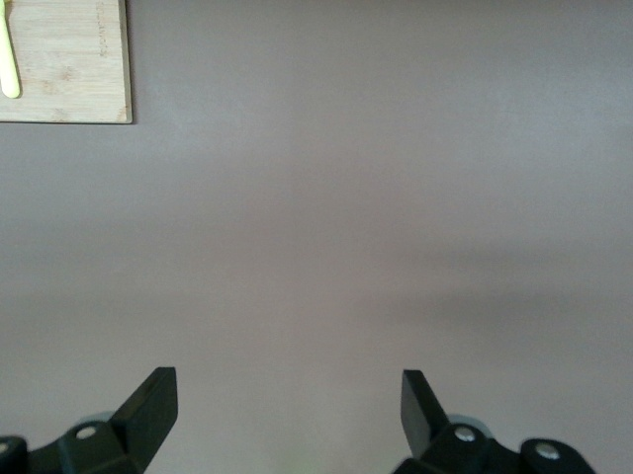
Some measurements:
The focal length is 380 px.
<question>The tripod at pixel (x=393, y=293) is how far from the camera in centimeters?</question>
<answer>Not in this picture</answer>
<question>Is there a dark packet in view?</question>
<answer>No</answer>
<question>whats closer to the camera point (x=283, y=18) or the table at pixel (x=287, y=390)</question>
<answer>Point (x=283, y=18)</answer>
